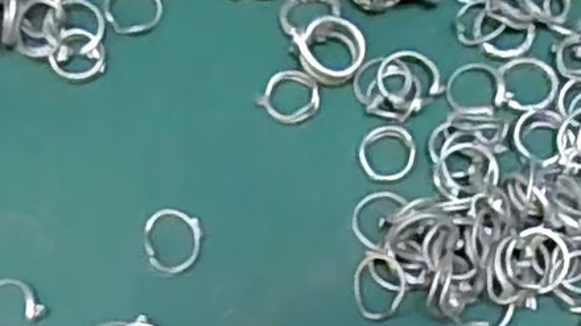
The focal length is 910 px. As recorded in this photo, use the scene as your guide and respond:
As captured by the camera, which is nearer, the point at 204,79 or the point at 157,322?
the point at 157,322

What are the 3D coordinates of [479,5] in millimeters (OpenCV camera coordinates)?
(71, -58, 338)

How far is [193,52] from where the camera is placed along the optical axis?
340 millimetres

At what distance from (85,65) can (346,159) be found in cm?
10.1

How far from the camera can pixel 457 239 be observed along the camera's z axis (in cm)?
29.4

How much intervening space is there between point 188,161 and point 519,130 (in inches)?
4.60

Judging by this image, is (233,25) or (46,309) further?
(233,25)

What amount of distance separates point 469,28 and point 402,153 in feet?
0.188

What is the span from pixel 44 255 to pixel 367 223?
11.0 centimetres

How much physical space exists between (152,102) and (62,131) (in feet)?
0.108

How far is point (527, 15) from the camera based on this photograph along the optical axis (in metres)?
0.332

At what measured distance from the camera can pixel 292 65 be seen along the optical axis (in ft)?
1.099

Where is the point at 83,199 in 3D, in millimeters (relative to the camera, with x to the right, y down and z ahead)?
(-71, 13, 320)

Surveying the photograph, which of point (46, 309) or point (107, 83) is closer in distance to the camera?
point (46, 309)

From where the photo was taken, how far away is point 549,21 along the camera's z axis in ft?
1.092

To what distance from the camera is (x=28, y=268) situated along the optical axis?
0.311m

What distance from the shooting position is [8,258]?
12.32 inches

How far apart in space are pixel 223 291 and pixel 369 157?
68mm

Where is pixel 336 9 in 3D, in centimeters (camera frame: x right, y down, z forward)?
(1.7, -5.6, 33.9)

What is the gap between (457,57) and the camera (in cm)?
33.2

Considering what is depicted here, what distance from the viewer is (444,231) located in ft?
0.971
